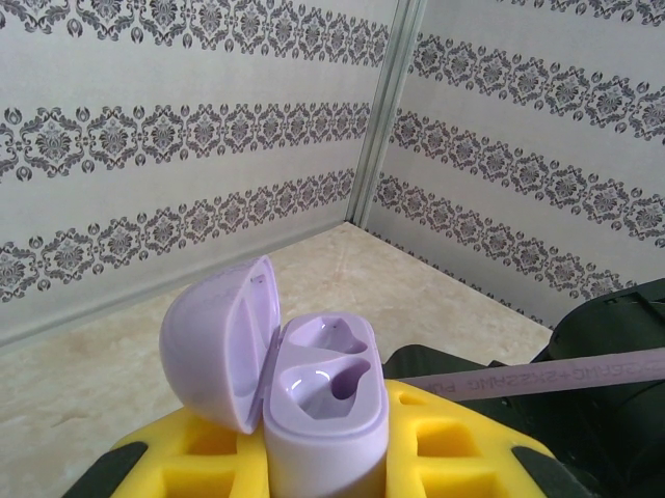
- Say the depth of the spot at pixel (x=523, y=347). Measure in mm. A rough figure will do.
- 606 millimeters, roughly.
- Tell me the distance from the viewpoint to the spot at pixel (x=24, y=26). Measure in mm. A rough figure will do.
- I'd say 346 millimeters.
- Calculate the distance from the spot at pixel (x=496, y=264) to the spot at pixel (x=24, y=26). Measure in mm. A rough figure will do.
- Around 739 millimeters, point to point.
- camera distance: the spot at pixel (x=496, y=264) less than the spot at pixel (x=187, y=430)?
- no
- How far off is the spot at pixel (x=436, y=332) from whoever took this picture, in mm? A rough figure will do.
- That's 596 millimeters.
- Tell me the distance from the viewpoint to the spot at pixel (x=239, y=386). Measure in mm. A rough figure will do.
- 64 millimeters.
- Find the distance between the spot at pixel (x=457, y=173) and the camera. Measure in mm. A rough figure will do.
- 757 millimeters from the camera.
